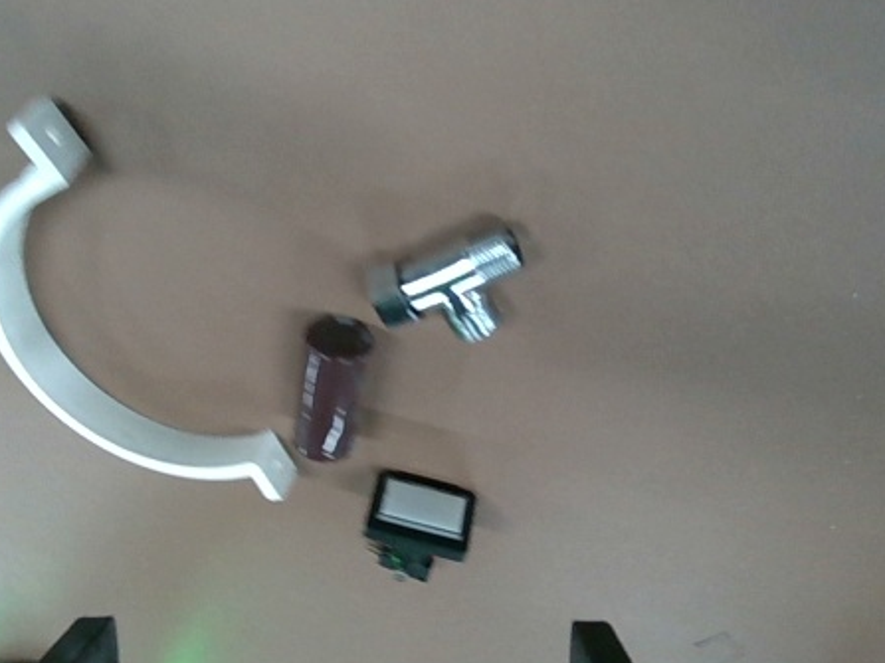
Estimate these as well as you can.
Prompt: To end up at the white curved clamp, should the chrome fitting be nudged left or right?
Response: Left.

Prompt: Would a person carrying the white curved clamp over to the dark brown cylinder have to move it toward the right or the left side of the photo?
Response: Right.

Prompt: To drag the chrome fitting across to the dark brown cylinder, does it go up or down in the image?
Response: Down.

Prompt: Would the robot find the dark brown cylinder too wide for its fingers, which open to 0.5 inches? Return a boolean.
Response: True

